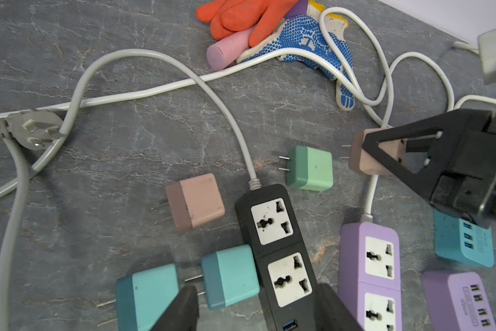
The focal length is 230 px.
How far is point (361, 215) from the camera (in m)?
0.262
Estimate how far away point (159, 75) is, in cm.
26.3
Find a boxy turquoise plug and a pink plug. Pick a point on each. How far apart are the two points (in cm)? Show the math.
Boxy turquoise plug: pixel (230, 277), depth ~ 19.3 cm
Pink plug: pixel (357, 157), depth ~ 24.2 cm
Offset in the image plane ~ 16.4 cm
Depth offset = 24.2 - 19.3 = 4.9 cm
Straight-line distance = sqrt(offset in the image plane**2 + depth offset**2) = sqrt(16.4**2 + 4.9**2) = 17.1 cm
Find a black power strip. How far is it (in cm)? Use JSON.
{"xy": [277, 244], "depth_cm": 20.7}
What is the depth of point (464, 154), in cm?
15.1
